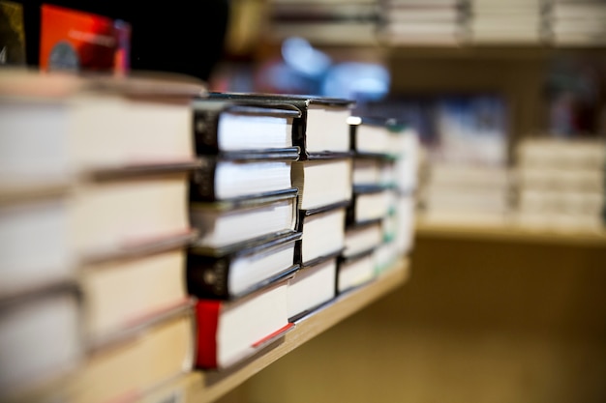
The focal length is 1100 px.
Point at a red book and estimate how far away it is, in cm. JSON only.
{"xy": [240, 326], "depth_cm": 137.5}
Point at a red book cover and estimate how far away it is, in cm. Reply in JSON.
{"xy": [82, 42], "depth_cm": 169.0}
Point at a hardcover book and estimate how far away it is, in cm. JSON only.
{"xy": [241, 268], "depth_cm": 135.6}
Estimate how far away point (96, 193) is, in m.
1.181
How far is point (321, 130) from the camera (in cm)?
158.9
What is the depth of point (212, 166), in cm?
131.2
